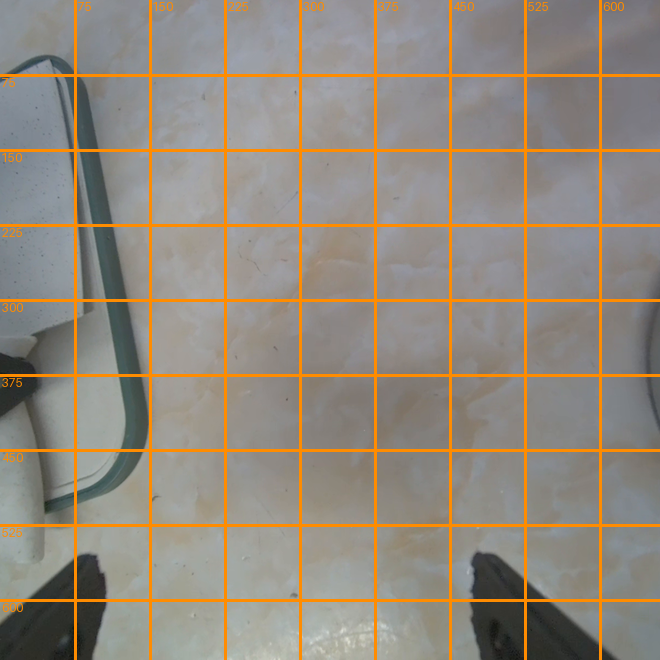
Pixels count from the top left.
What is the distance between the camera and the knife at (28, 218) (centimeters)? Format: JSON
{"answer_cm": 23.5}
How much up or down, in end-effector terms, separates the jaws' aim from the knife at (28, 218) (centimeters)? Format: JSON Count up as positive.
{"up_cm": 4.6}
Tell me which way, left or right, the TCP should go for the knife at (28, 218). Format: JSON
{"answer": "left"}
